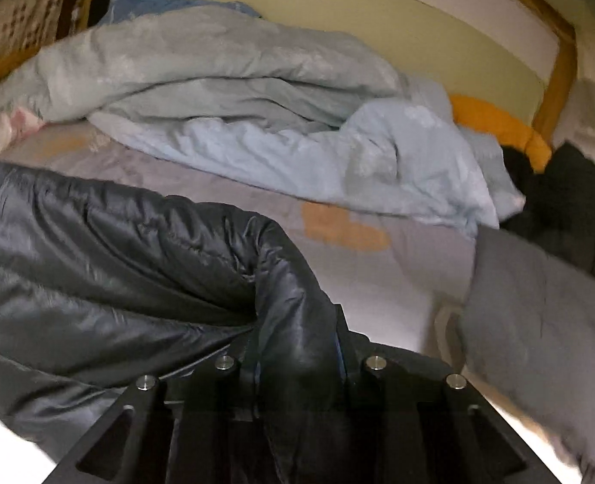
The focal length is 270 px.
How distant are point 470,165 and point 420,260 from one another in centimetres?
22.7

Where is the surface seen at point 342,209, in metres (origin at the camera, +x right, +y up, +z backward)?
(0.068, 0.050, -0.400)

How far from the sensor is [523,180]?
0.51 m

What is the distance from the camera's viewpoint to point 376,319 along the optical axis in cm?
25.4

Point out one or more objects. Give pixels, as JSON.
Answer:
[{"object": "jacket", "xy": [152, 264]}]

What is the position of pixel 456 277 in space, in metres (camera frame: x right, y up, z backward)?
(0.237, -0.053, -0.343)

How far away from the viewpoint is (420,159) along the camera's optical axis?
442mm

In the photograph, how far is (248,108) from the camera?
0.47m

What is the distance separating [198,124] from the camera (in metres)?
0.42

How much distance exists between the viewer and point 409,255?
0.35m

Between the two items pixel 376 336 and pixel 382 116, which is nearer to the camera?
pixel 376 336

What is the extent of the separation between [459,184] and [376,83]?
29.5 cm

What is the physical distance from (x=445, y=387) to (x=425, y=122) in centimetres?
50.2

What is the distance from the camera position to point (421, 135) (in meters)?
0.43

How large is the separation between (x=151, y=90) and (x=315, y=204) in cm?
43.6

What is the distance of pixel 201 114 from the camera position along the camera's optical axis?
447 millimetres

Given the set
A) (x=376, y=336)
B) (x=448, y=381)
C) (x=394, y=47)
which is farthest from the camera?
(x=394, y=47)
